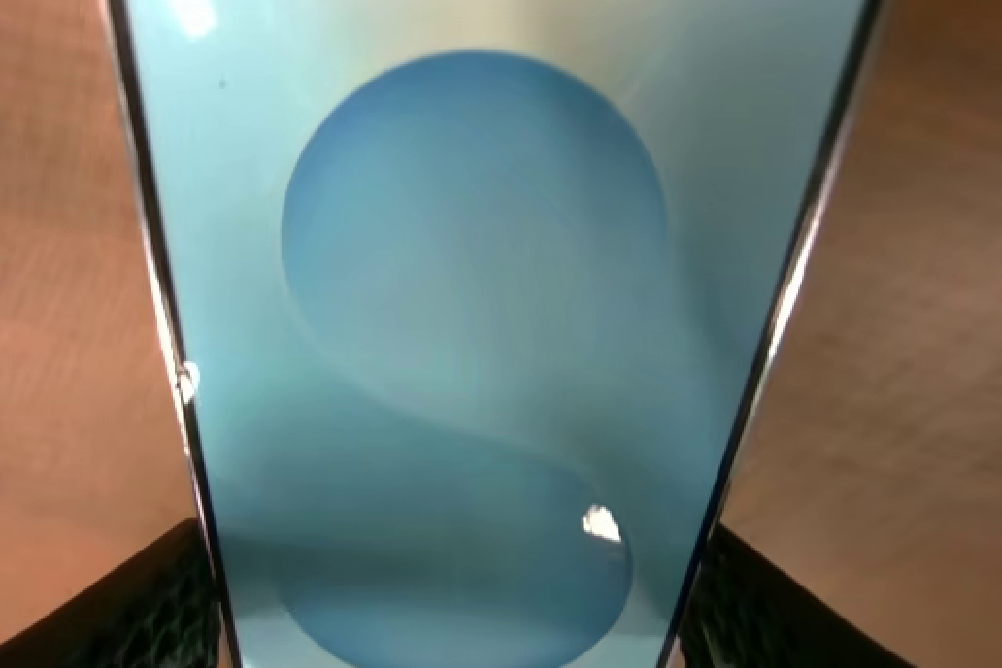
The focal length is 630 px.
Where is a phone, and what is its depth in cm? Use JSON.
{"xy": [484, 175], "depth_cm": 6.5}
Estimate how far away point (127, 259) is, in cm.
8.1
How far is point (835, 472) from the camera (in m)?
0.091
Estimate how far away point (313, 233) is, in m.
0.068
